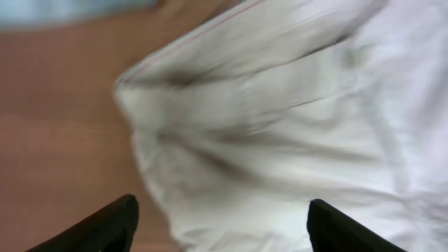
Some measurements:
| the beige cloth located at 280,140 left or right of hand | right |
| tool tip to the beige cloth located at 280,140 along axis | 13.8 centimeters |
